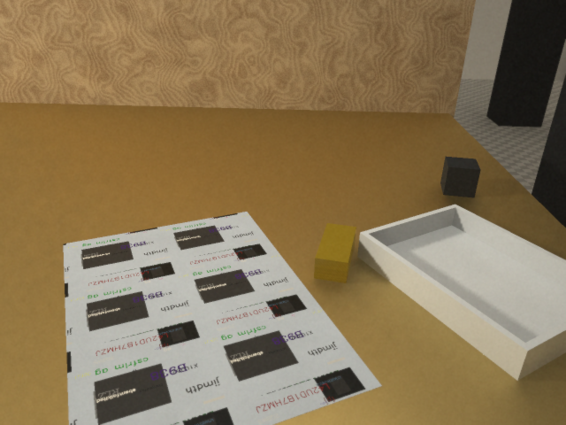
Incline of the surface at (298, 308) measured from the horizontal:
0 deg
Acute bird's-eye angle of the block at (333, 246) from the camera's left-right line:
76 deg
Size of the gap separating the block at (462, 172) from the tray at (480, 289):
90 mm
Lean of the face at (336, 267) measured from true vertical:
0 deg
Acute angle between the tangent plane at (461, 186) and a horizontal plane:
90 deg
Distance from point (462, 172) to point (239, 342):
393 mm
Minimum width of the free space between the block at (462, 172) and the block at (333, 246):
193 mm
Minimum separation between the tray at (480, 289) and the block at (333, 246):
5 mm
